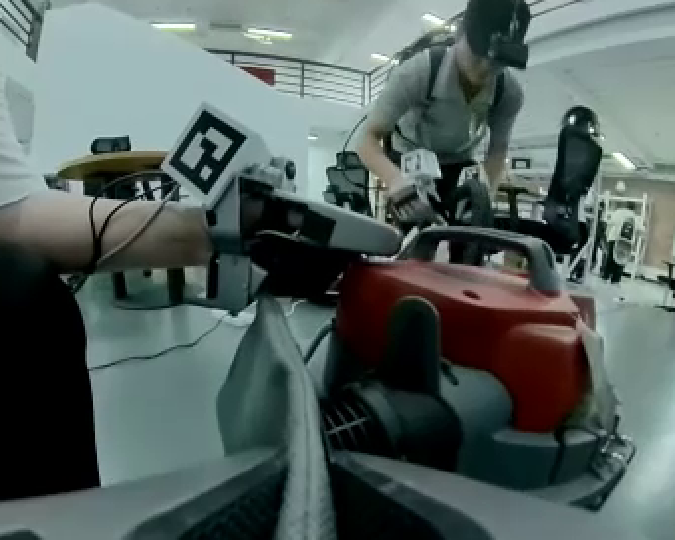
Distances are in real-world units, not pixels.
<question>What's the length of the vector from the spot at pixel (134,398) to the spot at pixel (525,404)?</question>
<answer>Roughly 0.890m</answer>
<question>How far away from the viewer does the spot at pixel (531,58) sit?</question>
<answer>Roughly 2.832m</answer>
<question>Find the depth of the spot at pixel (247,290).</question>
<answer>Roughly 0.237m</answer>
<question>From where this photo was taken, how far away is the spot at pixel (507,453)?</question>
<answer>Roughly 0.151m</answer>
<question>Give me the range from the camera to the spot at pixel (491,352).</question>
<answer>Roughly 0.169m</answer>
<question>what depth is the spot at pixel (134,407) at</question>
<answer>Roughly 0.634m</answer>
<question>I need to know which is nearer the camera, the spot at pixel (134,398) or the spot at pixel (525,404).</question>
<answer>The spot at pixel (525,404)</answer>
